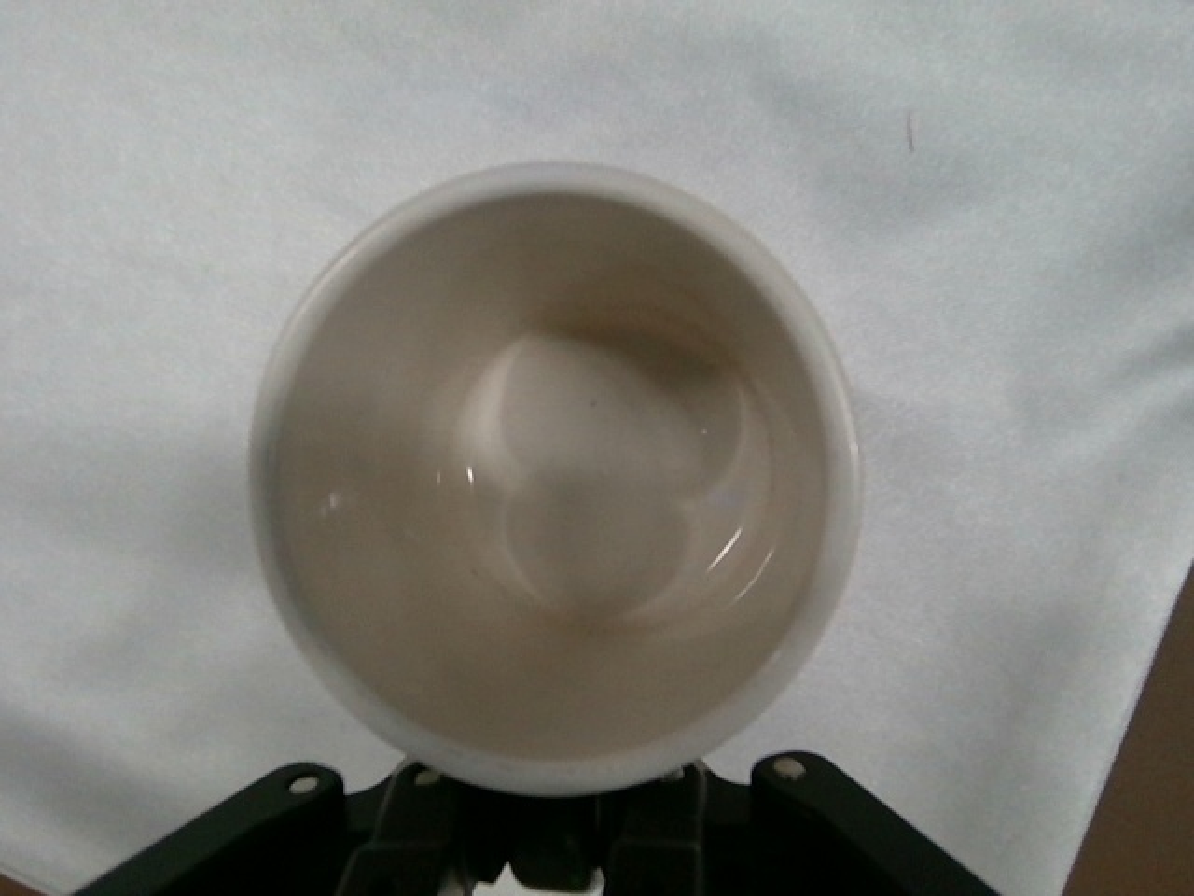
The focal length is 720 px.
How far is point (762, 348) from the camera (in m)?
0.191
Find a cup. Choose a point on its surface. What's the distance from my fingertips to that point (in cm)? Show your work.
Where the fingertips would meet: at (553, 714), depth ≈ 16.4 cm
Cup: at (556, 490), depth ≈ 19.0 cm
Ahead = object depth − fingertip depth = 19.0 − 16.4 = 2.6 cm
Right of the fingertips ≈ -0.1 cm
Down from the fingertips ≈ -5.0 cm
Distance = √(ahead² + right² + down²) = √(2.6² + (-0.1)² + (-5.0)²) = 5.6 cm
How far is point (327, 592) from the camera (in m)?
0.125
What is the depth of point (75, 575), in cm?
20.3
